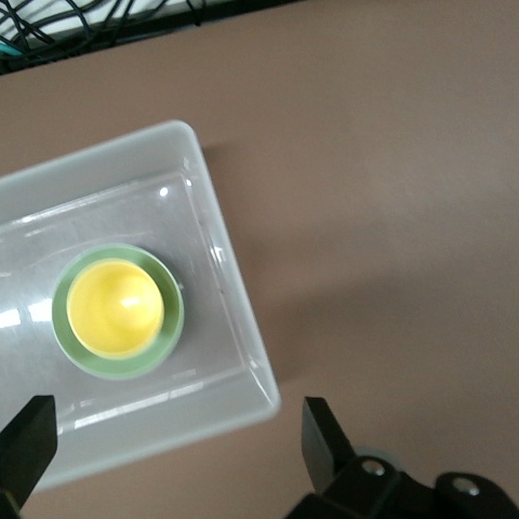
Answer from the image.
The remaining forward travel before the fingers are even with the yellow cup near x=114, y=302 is 20 cm.
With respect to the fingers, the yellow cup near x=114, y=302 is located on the left.
